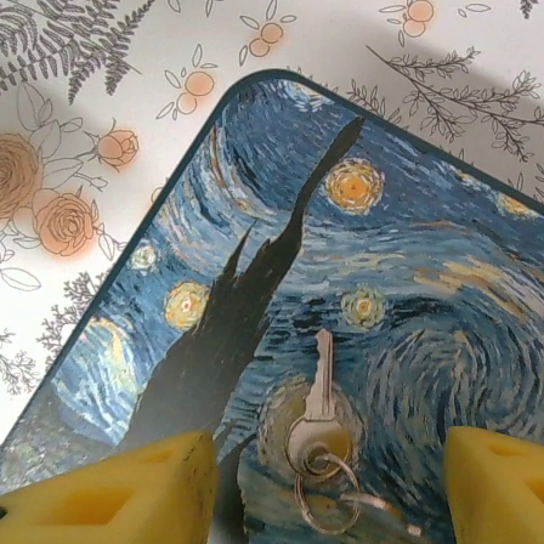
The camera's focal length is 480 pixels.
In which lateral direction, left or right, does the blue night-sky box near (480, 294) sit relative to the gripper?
right
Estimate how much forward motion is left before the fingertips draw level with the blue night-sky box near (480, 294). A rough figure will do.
roughly 0.02 m
